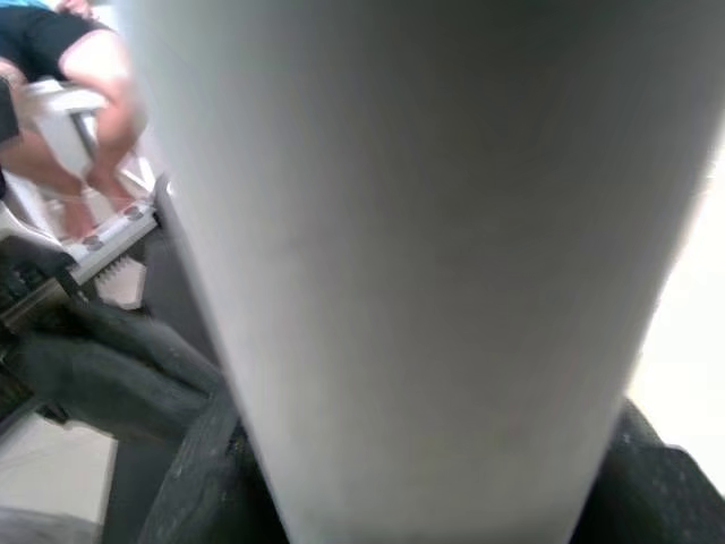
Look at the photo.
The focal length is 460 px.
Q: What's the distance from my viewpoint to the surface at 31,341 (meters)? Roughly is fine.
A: Around 0.11 m.
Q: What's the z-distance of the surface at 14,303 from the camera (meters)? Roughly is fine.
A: Around 0.11 m.
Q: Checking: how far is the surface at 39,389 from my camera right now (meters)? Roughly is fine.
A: Around 0.12 m.
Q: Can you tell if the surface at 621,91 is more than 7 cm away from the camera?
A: No.
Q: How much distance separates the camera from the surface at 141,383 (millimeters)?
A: Around 111 mm.
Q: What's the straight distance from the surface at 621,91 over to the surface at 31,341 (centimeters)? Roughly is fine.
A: Around 13 cm.
